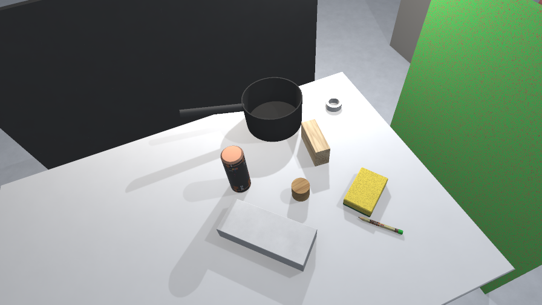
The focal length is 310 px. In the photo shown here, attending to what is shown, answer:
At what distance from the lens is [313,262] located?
2.215 feet

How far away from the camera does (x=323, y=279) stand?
652 mm

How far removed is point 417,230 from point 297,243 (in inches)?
10.78

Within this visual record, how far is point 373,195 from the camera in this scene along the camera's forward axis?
2.393 feet

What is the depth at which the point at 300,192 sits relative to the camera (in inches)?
28.98

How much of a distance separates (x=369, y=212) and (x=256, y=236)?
0.859 ft

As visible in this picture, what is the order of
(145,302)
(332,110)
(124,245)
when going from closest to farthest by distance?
(145,302), (124,245), (332,110)

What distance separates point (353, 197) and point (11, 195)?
0.912 meters

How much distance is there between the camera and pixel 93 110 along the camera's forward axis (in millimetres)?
1053

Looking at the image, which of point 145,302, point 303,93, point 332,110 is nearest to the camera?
point 145,302

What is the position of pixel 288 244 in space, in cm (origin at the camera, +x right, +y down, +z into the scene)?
(3.7, 19.5, 66.2)

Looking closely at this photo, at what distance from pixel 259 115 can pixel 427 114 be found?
2.183 ft

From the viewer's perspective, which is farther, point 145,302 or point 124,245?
point 124,245

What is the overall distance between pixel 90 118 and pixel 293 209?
2.588 ft

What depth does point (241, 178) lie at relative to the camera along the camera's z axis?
74.2 centimetres

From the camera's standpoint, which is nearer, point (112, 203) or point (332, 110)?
point (112, 203)

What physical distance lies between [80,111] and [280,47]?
2.372 feet

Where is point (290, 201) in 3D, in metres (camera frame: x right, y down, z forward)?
(0.049, 0.120, 0.769)

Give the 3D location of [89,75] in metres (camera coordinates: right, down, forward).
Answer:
(-0.561, -0.236, 0.962)

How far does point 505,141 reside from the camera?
90.1 centimetres

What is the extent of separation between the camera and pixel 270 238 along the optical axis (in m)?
0.673

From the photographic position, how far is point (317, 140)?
2.622 ft
